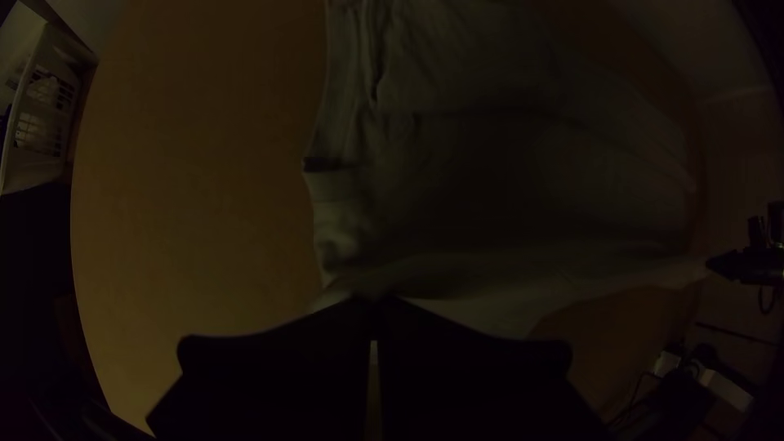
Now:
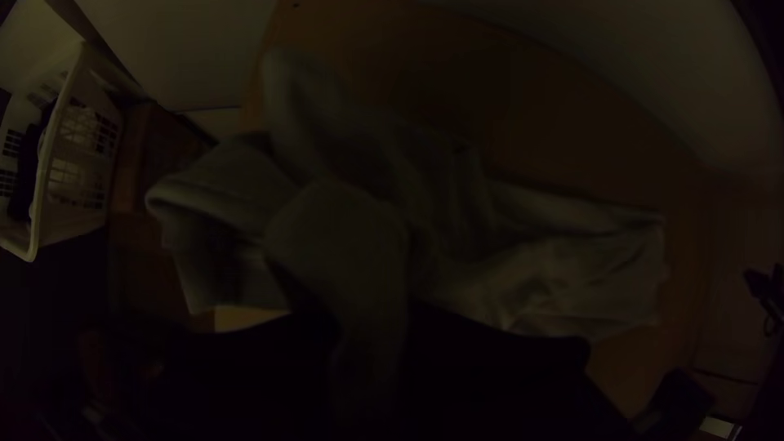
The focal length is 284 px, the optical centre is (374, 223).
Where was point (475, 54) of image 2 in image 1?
out of view
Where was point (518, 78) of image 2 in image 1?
out of view
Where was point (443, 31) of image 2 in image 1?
out of view
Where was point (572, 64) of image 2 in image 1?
out of view
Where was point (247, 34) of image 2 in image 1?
out of view
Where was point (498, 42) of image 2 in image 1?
out of view
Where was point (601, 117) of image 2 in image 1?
out of view
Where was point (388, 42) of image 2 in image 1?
out of view
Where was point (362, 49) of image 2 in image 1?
out of view
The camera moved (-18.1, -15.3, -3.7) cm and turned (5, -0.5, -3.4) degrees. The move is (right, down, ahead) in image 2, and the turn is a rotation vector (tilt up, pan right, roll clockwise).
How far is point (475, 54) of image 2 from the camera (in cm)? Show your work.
In image 1: out of view, so can't triangulate
Depth ≈ 26.7 cm
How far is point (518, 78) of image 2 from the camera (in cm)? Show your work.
In image 1: out of view, so can't triangulate
Depth ≈ 26.8 cm
